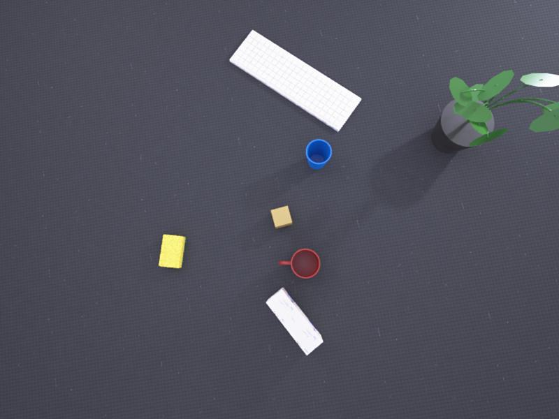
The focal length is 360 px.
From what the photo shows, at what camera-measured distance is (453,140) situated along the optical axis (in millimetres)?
984

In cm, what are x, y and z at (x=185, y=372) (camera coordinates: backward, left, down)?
(-105.0, 27.8, 48.2)

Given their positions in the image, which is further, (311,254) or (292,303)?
(311,254)

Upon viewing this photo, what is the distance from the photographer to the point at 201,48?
3.945ft

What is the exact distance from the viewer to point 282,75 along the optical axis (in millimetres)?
1160

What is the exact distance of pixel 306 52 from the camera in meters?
1.18

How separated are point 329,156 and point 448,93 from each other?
465 mm

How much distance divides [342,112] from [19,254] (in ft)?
3.67

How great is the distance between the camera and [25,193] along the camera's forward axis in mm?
1153

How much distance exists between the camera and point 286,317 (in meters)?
0.97

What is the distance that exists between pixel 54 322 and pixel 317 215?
0.87 metres

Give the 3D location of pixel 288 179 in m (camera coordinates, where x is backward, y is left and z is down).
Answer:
(-1.123, -0.030, -0.096)

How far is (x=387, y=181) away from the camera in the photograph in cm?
110.8

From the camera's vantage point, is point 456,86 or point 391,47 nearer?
point 456,86

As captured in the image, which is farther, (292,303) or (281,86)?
(281,86)

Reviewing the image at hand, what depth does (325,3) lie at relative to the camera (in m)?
1.21

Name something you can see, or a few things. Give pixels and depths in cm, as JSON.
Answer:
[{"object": "block", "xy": [281, 217], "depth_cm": 105.3}, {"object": "sponge", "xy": [172, 251], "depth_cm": 107.4}, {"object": "box", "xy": [295, 321], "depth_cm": 96.9}, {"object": "keyboard", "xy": [295, 80], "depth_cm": 115.2}]

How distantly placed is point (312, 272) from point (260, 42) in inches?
30.24
